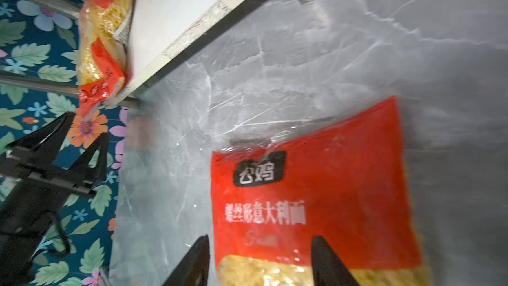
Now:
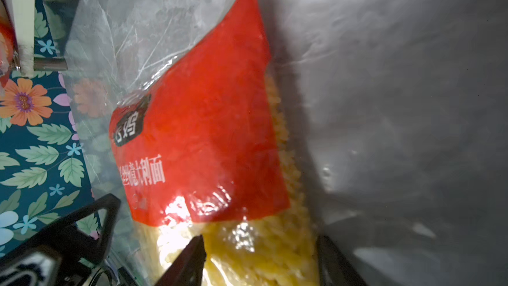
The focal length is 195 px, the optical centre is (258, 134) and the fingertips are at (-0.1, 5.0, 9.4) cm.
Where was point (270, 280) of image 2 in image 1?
out of view
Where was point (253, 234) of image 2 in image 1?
[389, 284]
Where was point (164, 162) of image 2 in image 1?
[307, 208]
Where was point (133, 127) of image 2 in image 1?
[270, 174]
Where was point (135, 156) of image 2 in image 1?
[266, 198]
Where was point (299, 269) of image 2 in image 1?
out of view
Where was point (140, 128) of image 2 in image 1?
[281, 176]
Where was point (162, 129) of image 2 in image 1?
[310, 182]
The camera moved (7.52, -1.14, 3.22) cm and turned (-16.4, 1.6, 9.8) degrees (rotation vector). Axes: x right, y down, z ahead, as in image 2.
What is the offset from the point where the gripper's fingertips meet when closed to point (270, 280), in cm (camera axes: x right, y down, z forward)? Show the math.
Match in image 1: out of view, so can't triangulate
Depth ≈ 8.5 cm
Right of the camera ≈ 0.5 cm
Down from the camera ≈ 6.0 cm
From the fingertips = (right, down, depth) - fingertips = (0.5, 6.0, 8.5) - (-0.1, 5.0, 9.4) = (0.6, 1.0, -0.9) cm
Would the fingertips close on that exact spot? yes
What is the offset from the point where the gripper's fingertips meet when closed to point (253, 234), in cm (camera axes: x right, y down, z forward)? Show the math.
Match in image 1: (389, 284)
Lens distortion: small
Without the rotation = (389, 284) rotated by (16.4, -1.6, -9.8) degrees = (380, 189)
Shift in x = 380 - 253 = 127 px
Pixels from centre = 380 - 258 = 122 px
Depth = (focal length × move right - pixels from centre × move ahead) / shift = (195 × 7.52 - 122 × 3.22) / 127 = (1466.4 - 392.84) / 127 = 1073.56 / 127 = 8.5 cm
Right of the camera ≈ -0.2 cm
Down from the camera ≈ 4.1 cm
From the fingertips = (right, down, depth) - fingertips = (-0.2, 4.1, 8.5) - (-0.1, 5.0, 9.4) = (-0.1, -0.9, -0.9) cm
Would the fingertips close on that exact spot? maybe
